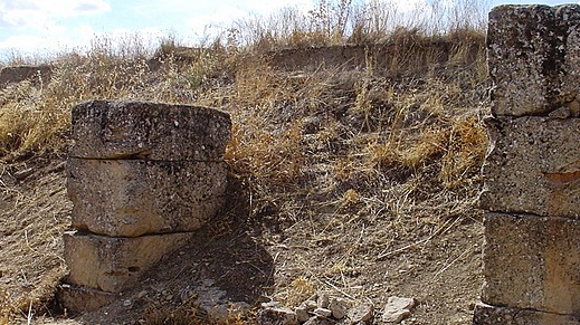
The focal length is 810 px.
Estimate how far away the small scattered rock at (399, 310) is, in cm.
523.4
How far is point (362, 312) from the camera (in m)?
5.285
